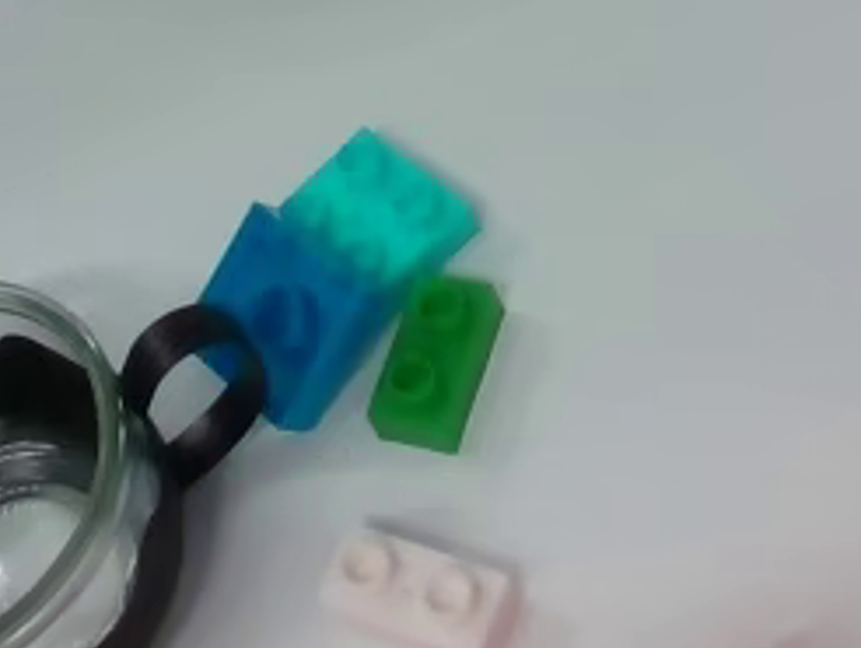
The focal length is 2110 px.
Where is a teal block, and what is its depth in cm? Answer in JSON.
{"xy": [372, 208], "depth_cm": 41.2}
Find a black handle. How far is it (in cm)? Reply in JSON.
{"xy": [187, 331], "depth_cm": 37.6}
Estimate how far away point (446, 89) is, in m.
0.43
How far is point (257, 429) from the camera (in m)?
0.40
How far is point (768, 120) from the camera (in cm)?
40.5
